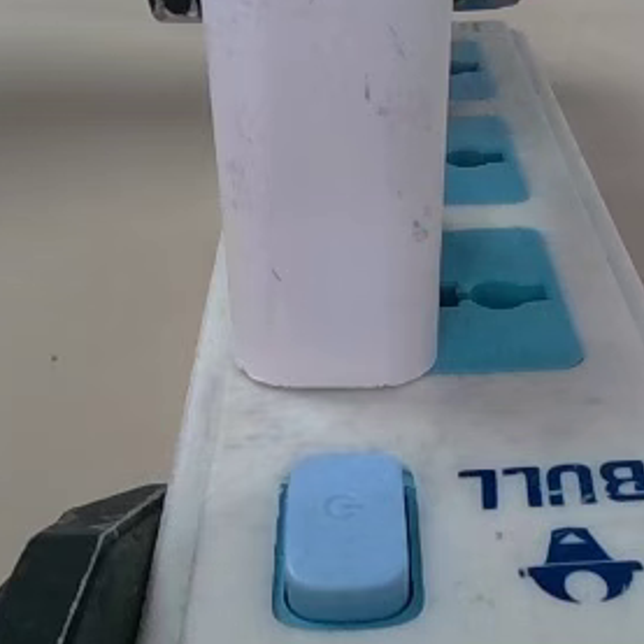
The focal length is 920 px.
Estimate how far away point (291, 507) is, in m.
0.078
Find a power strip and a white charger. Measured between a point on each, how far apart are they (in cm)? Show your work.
Power strip: pixel (456, 575), depth ≈ 7.6 cm
White charger: pixel (335, 140), depth ≈ 7.9 cm
Offset across the image ≈ 3.8 cm
Depth offset = 7.9 − 7.6 = 0.3 cm
Total distance = √(offset across the image² + depth offset²) = √(3.8² + 0.3²) = 3.8 cm
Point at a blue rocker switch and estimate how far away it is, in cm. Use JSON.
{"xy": [345, 540], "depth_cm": 7.5}
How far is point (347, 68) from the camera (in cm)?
7.5
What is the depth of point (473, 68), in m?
0.167
